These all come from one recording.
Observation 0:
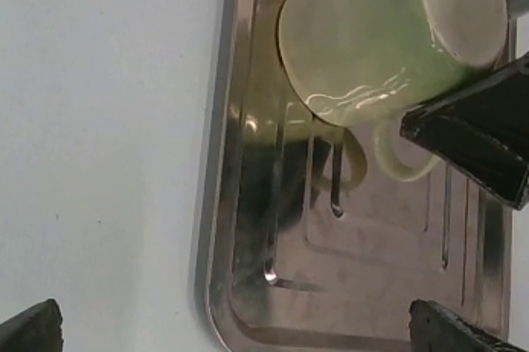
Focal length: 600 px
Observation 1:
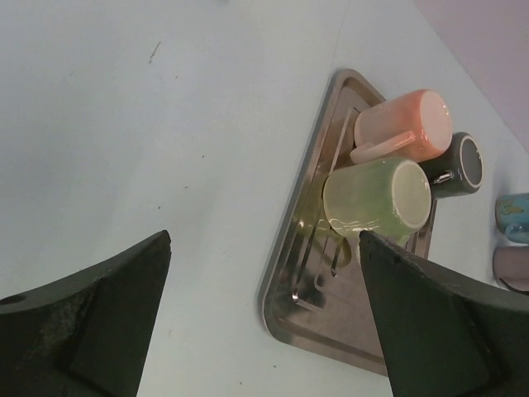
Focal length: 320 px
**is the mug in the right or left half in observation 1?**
right

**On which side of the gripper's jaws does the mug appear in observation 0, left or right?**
right

